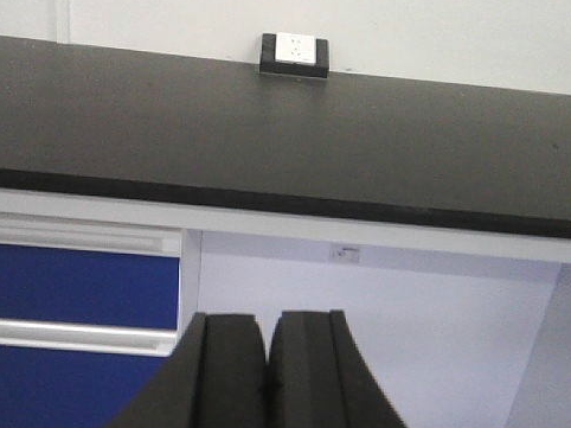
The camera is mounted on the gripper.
> What's the distance to the spot at <533, 264> from the camera position? A rough figure will do. Spell it out.
one hundred twelve centimetres
> Depth of the spot at <553, 356> from the viewer? A rough figure will do. Spell it out.
one hundred twelve centimetres
> 80 centimetres — is the spot at <555, 4> closer than that to the camera?
nope
> How far back from the lens is the spot at <410, 50>? A rough figure will do. Spell it out.
one hundred thirty-one centimetres
> Tell me the distance from the camera to the spot at <501, 353>. A rough figure will do. Spell it out.
one hundred twenty-one centimetres
> How far from the camera would you say the spot at <386, 34> is? A rough figure will do. Spell it out.
one hundred twenty-nine centimetres
